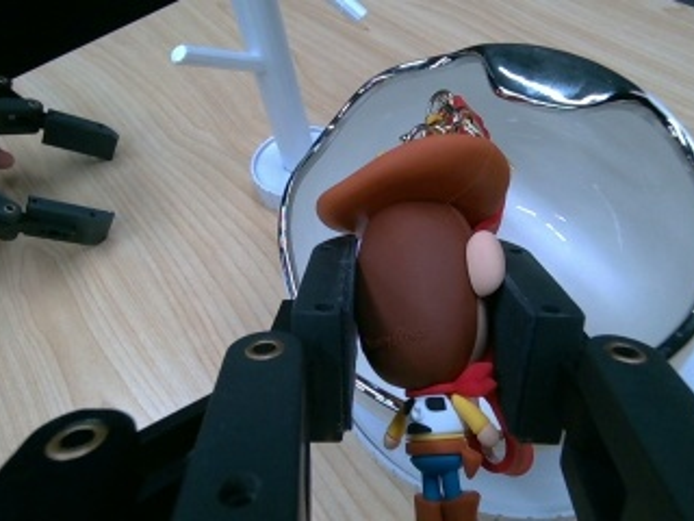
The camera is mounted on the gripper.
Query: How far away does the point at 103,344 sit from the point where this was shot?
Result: 24.4 centimeters
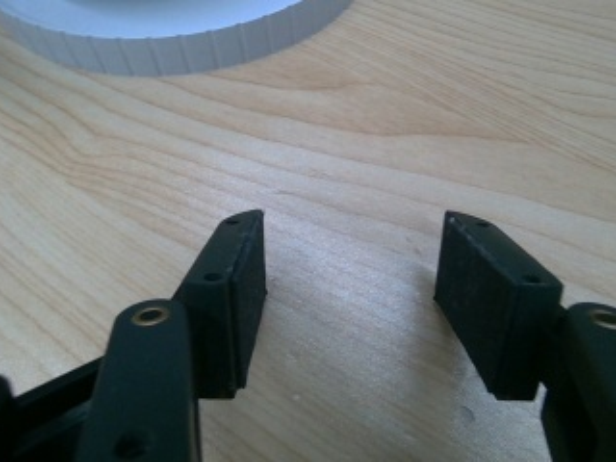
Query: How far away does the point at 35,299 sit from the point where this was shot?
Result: 11.0 centimeters
